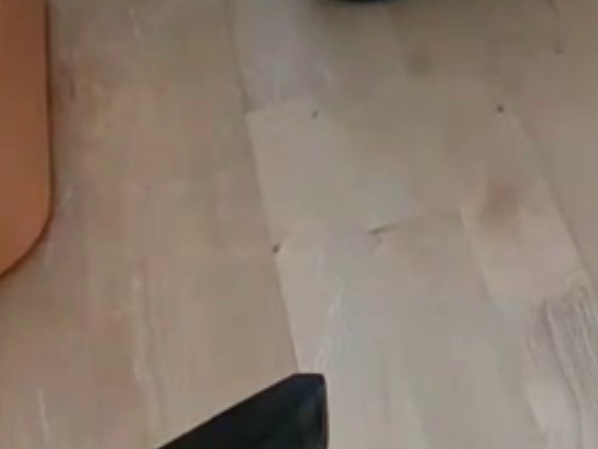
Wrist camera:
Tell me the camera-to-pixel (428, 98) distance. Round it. 0.43 m.
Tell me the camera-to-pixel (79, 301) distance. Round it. 0.42 m.
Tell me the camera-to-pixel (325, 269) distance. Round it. 0.39 m.
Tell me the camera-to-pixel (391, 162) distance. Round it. 0.41 m.
